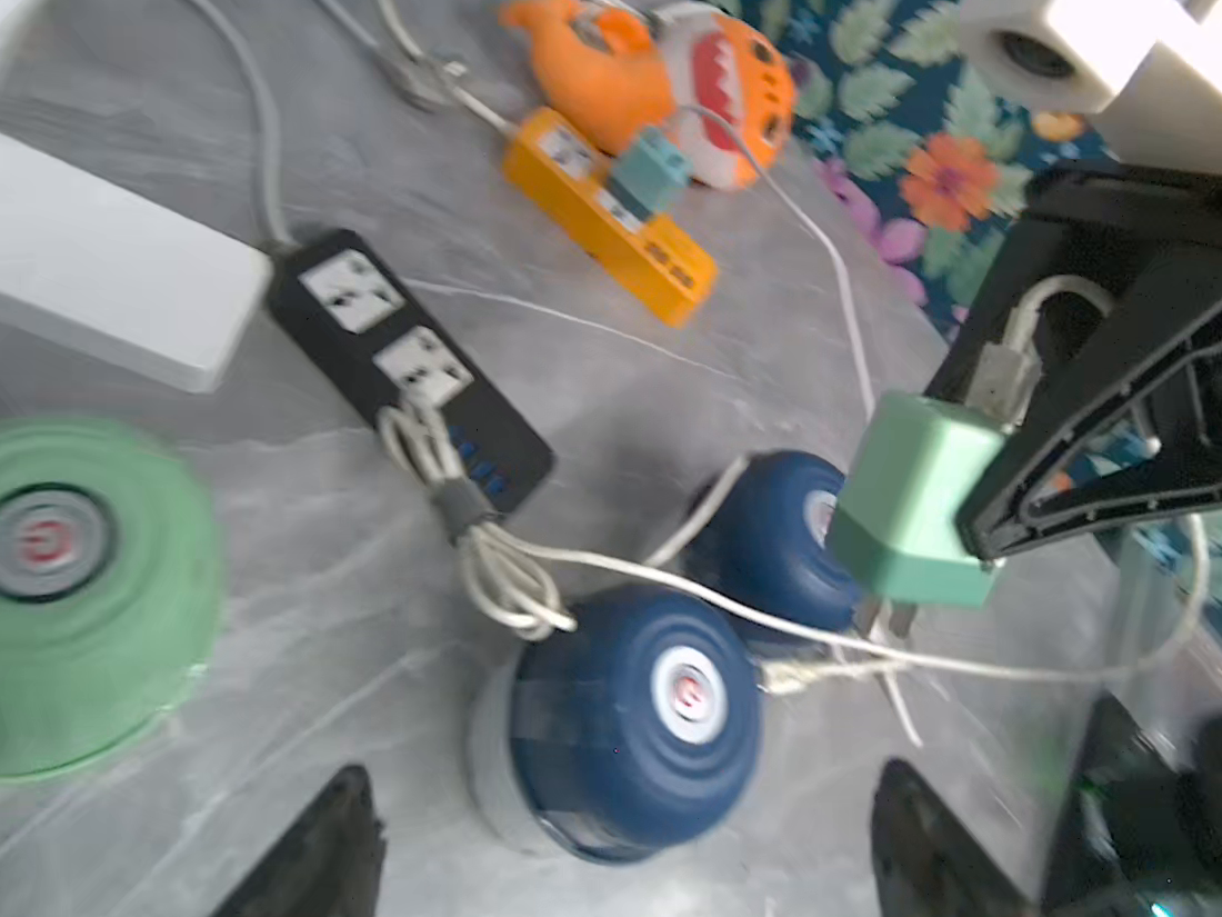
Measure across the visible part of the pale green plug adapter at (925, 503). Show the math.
Physical size ≈ 4.4 cm
Edge pixels: (901, 601), (950, 405)
Size in the image = √((950 − 901)² + (601 − 405)²) = 202 px
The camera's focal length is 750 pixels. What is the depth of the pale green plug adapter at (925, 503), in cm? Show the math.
Depth = focal length × physical size ÷ size in the image = 750 × 4.4 ÷ 202 = 16.3 cm
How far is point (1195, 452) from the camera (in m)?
0.18
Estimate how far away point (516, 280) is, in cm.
46.3
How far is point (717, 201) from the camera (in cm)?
62.8
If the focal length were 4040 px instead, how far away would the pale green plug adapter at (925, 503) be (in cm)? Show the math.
Depth = focal length × physical size ÷ size in the image = 4040 × 4.4 ÷ 202 = 88.0 cm
